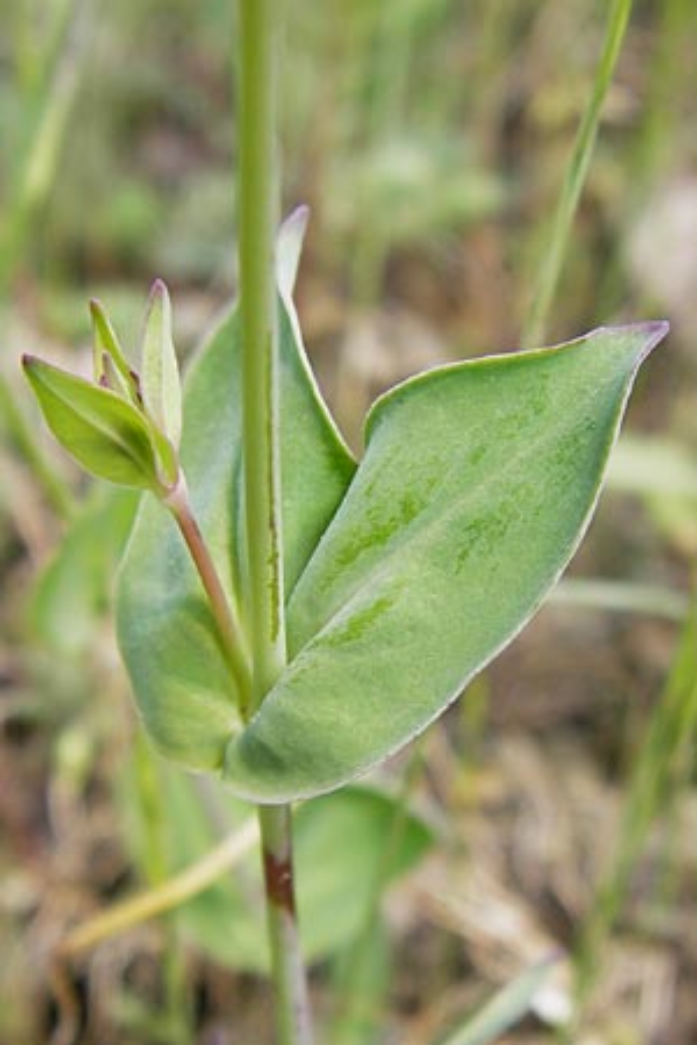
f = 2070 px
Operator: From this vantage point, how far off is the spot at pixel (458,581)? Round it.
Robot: Estimated at 13 cm.
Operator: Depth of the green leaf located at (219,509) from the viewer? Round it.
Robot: The depth is 14 cm.
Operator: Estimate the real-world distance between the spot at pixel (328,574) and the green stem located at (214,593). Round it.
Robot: About 1 cm apart.
